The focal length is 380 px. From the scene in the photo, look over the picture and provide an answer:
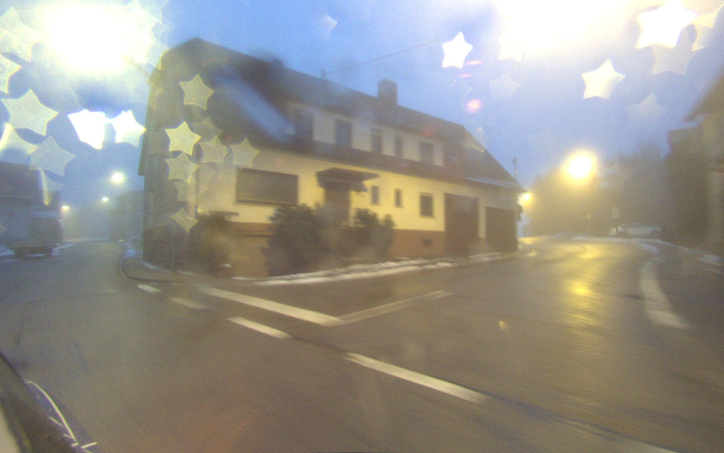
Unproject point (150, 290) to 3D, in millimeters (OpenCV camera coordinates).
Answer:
(-5456, 1678, 9972)

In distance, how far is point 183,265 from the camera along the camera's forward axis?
44.6 feet

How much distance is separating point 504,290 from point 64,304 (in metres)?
10.1

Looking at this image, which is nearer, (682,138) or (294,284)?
(294,284)

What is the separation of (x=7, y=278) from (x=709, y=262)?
78.3 feet

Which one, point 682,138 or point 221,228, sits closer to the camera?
point 221,228

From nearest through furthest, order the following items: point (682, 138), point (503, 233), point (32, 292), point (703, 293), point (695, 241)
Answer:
point (703, 293) < point (32, 292) < point (695, 241) < point (682, 138) < point (503, 233)

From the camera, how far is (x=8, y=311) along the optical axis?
740 centimetres

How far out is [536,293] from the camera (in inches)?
350

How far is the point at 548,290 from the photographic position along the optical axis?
9176 millimetres

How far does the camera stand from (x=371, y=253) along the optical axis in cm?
1610

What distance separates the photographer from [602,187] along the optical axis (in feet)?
128

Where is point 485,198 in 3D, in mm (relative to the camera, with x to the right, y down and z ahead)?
(8468, -1710, 24610)

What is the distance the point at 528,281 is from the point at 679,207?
16526 millimetres

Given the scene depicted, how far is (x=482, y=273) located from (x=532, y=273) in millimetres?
1620

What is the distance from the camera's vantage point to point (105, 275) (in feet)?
45.4

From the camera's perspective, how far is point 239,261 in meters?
14.7

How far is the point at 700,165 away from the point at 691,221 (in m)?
4.00

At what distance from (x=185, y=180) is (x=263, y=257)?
160 inches

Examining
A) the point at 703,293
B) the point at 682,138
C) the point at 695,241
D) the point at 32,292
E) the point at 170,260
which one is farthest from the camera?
the point at 682,138

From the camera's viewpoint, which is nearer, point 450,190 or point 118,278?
point 118,278

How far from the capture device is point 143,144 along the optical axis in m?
20.2

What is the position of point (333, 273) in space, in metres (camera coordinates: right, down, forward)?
(-0.81, 1.68, 13.40)
